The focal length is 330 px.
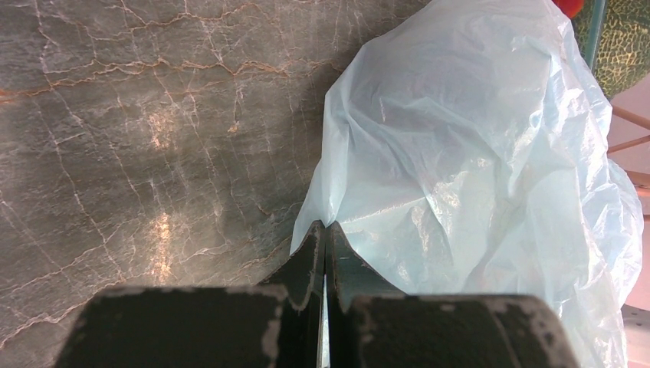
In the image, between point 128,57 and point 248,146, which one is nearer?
point 128,57

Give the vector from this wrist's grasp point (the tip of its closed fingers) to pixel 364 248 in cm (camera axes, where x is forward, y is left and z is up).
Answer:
(1.3, -1.9, -1.2)

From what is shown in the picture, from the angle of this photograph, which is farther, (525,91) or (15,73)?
(525,91)

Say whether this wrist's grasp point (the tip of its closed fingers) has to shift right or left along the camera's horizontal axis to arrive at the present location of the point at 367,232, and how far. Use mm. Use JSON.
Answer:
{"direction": "right", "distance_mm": 20}

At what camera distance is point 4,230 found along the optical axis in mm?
115

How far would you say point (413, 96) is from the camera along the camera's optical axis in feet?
0.555

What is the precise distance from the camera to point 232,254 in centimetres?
18.3

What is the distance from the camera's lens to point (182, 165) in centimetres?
15.2

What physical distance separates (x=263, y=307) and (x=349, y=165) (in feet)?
0.438

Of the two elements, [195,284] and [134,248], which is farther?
[195,284]

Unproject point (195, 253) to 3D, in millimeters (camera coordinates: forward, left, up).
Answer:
(168, 68, -34)

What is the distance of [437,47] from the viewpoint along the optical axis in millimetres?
173

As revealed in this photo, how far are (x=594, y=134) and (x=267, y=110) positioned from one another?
7.07 inches

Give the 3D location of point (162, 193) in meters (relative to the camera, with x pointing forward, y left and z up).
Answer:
(0.149, 0.076, -0.004)

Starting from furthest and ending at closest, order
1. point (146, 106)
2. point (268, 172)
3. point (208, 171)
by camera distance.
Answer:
point (268, 172)
point (208, 171)
point (146, 106)

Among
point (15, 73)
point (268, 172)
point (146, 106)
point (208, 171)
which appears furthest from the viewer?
point (268, 172)

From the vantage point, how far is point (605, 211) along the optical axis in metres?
0.182

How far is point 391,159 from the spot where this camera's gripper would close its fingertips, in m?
0.048

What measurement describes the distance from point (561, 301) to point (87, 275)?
0.712 feet

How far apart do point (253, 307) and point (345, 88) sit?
0.156 metres

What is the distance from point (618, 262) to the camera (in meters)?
0.177

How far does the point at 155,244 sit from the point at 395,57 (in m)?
0.152

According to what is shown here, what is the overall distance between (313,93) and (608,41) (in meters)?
0.350

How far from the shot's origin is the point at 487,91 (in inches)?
6.54

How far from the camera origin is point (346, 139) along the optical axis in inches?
6.52

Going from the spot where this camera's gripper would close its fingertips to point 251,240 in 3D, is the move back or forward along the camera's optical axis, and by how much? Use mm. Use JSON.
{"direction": "forward", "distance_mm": 41}

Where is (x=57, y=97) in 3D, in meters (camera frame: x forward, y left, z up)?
(0.115, 0.096, 0.031)
